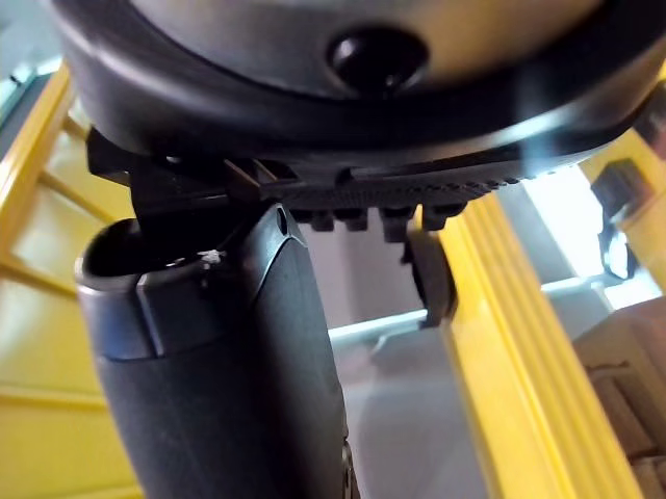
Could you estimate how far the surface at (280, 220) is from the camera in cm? 7.4 cm
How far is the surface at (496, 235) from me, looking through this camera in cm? 30.1 cm
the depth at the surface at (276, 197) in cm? 8.5 cm
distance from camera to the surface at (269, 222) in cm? 6.8 cm
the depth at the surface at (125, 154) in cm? 6.8 cm
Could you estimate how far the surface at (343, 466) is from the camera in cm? 9.2 cm
